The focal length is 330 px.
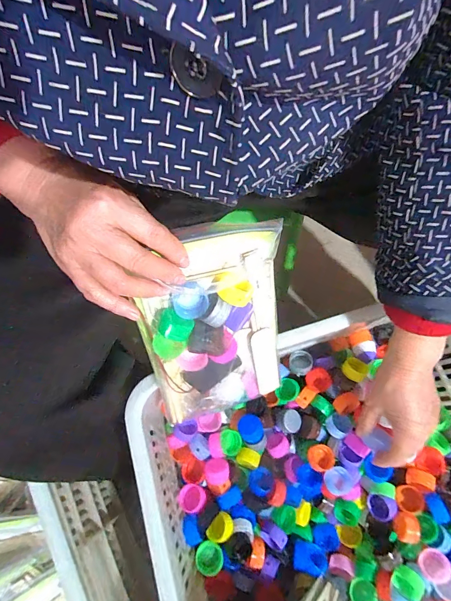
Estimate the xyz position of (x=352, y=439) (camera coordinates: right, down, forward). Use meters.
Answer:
(0.170, 0.187, 0.449)

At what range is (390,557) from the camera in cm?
41.4

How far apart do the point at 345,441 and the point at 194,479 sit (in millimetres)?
211

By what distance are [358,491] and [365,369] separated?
0.539ft

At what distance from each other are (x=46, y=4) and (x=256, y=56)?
0.297ft

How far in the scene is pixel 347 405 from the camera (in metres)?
0.45

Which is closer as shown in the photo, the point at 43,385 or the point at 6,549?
the point at 43,385

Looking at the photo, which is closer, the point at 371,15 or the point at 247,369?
the point at 371,15

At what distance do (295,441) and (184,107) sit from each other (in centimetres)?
44.1

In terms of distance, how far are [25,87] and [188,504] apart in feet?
1.49

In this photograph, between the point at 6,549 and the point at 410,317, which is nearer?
the point at 410,317

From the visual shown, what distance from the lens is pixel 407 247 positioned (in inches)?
12.13

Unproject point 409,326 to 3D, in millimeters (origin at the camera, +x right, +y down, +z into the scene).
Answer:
(183, 26, 333)

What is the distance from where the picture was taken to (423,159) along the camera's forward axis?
10.66 inches

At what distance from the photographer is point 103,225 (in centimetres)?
23.7

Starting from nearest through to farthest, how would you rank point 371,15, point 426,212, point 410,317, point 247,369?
point 371,15, point 426,212, point 410,317, point 247,369

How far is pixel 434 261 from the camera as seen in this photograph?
0.30m

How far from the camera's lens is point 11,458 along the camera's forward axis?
28.7 centimetres

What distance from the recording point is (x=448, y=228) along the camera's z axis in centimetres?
28.3

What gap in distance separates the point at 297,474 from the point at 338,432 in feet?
0.26

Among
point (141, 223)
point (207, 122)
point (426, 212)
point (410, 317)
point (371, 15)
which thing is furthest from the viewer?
point (410, 317)

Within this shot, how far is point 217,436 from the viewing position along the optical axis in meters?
0.47

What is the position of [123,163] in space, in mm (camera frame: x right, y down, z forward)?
(-56, -75, 184)
